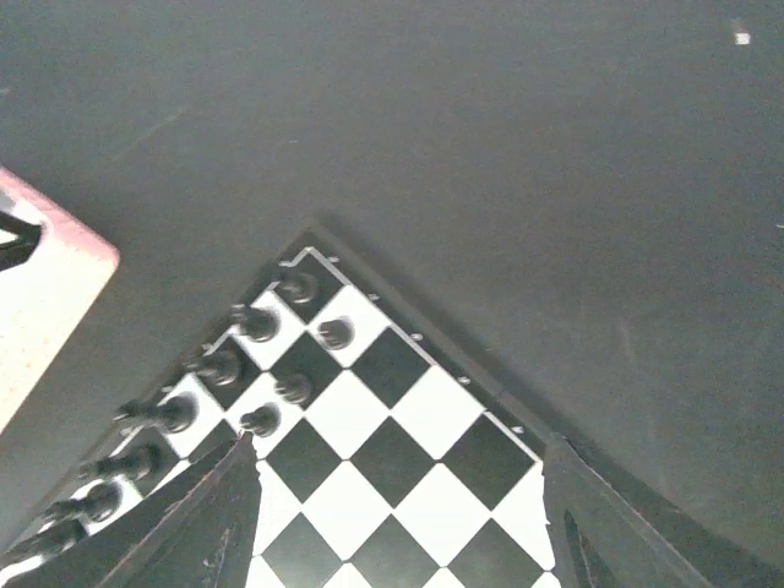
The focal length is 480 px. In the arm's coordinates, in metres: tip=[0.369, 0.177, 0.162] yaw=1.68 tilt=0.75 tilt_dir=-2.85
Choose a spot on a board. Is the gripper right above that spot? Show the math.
Board: at (401, 478)
Spot straight below the gripper: (450, 446)
Gap right in the picture ≈ -0.024 m
Gap up in the picture ≈ -0.015 m
Picture right, in the arm's axes = (cos(yaw), sin(yaw)) = (cos(1.68), sin(1.68)) = (-0.109, 0.994)
Picture up, in the arm's axes = (-sin(yaw), cos(yaw)) = (-0.994, -0.109)
Move = gap right · picture right + gap up · picture up = -0.024 · (-0.109, 0.994) + (-0.015) · (-0.994, -0.109) = (0.018, -0.022) m
Goal = tip + move = (0.369, 0.177) + (0.018, -0.022) = (0.387, 0.155) m
Distance to move = √(0.018² + (-0.022)²) = 0.028 m
Lined up (within 0.02 m)? 0.028 ≥ 0.02, so no
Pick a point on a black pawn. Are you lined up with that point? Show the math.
Black pawn: at (257, 324)
Spot straight below the gripper: (450, 446)
Gap right in the picture ≈ -0.095 m
Gap up in the picture ≈ 0.060 m
Picture right, in the arm's axes = (cos(yaw), sin(yaw)) = (cos(1.68), sin(1.68)) = (-0.109, 0.994)
Picture up, in the arm's axes = (-sin(yaw), cos(yaw)) = (-0.994, -0.109)
Move = gap right · picture right + gap up · picture up = -0.095 · (-0.109, 0.994) + 0.060 · (-0.994, -0.109) = (-0.049, -0.101) m
Goal = tip + move = (0.369, 0.177) + (-0.049, -0.101) = (0.320, 0.076) m
Distance to move = √((-0.049)² + (-0.101)²) = 0.112 m
Lined up (within 0.02 m)? 0.112 ≥ 0.02, so no
